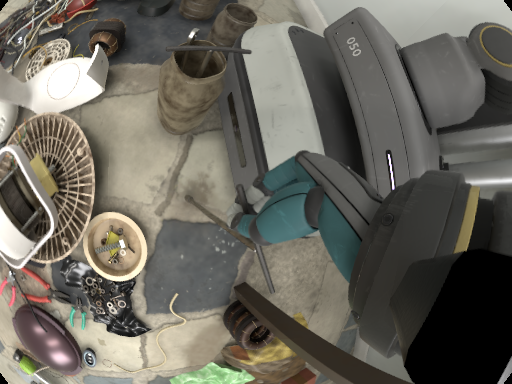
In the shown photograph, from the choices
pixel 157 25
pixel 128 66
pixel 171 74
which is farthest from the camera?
pixel 157 25

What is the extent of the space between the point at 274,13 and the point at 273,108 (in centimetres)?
68.7

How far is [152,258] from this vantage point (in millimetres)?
340

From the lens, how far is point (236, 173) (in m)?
0.356

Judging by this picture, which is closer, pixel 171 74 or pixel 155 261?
pixel 171 74

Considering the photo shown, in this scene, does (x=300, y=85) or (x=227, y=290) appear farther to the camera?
(x=227, y=290)

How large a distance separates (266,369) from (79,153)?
687 mm

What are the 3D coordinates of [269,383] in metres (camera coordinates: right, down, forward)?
(0.053, 0.753, 0.467)

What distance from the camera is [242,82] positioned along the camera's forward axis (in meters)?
0.264

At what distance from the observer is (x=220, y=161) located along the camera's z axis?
42.3 cm

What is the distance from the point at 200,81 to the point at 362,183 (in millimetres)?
228

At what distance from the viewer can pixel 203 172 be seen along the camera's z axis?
40.3 cm

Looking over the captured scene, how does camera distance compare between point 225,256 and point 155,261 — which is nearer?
point 155,261

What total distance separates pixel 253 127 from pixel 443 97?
0.891 ft

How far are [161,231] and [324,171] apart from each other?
366mm

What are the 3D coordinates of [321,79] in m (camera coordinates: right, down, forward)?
(0.103, -0.176, 0.248)

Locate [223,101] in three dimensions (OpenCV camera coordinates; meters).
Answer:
(-0.064, -0.179, 0.340)

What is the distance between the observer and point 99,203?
29.0 centimetres

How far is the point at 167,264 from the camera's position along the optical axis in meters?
0.355

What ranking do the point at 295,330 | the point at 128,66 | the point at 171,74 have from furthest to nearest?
the point at 128,66 → the point at 295,330 → the point at 171,74

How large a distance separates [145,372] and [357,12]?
2.775 feet

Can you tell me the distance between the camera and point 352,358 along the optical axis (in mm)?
156

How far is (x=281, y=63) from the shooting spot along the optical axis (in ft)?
0.757
